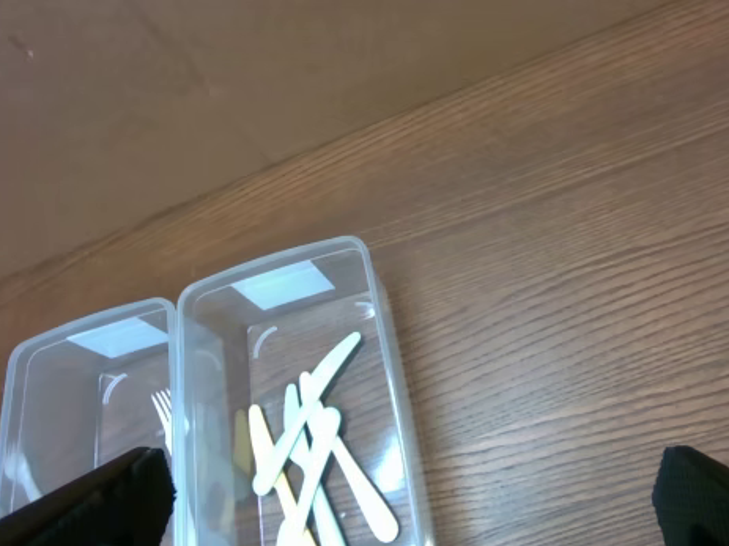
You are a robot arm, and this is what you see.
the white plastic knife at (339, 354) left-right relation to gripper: Left
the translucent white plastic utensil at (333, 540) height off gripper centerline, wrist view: Down 0.315 m
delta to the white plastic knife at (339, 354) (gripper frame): Left 0.068 m, then down 0.201 m, then forward 0.351 m
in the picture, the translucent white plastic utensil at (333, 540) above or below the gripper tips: Below
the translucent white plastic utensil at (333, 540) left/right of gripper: Left
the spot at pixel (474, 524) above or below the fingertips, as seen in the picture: Below
